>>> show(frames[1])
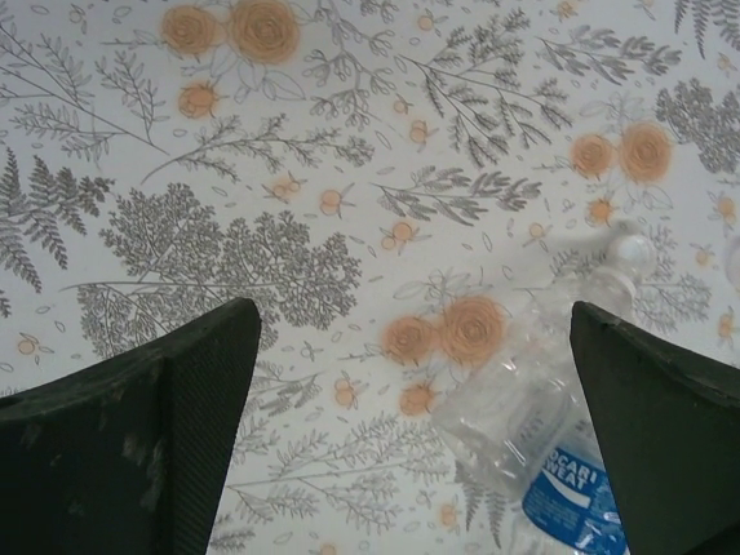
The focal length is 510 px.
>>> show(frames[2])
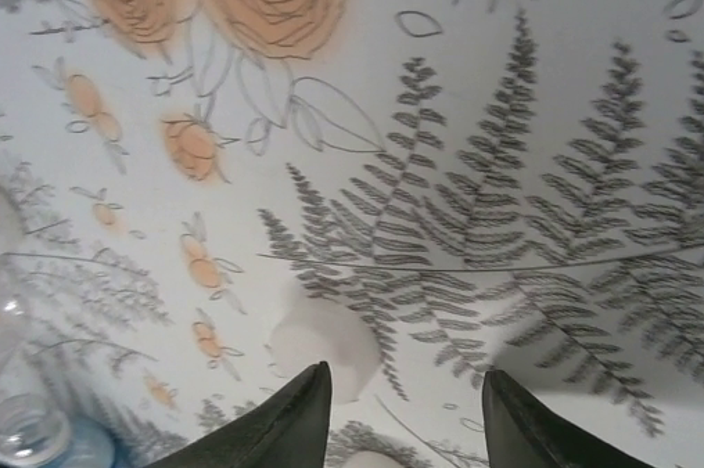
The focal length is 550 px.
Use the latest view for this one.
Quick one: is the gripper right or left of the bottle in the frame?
Right.
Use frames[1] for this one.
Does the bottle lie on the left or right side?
Right.
